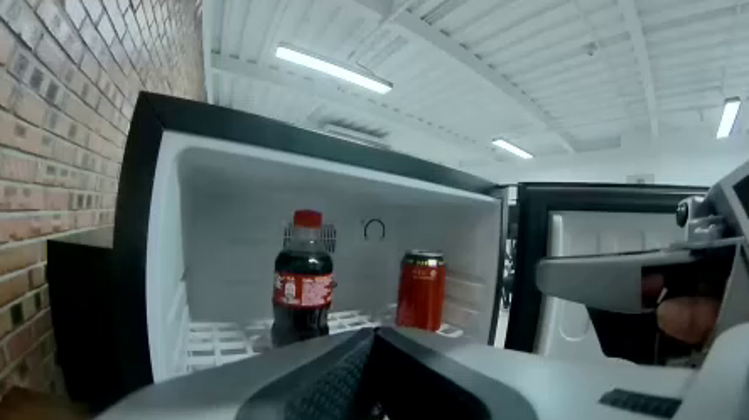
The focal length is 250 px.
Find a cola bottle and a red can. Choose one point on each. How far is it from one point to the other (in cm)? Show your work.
Cola bottle: pixel (301, 284), depth ≈ 22.7 cm
Red can: pixel (420, 290), depth ≈ 32.2 cm
Difference across the image ≈ 13.9 cm
Depth difference = 32.2 − 22.7 = 9.5 cm
Straight-line distance = √(difference across the image² + depth difference²) = √(13.9² + 9.5²) = 16.8 cm
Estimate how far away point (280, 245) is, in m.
0.363
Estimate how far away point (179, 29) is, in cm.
99.6
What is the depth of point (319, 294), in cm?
23.4
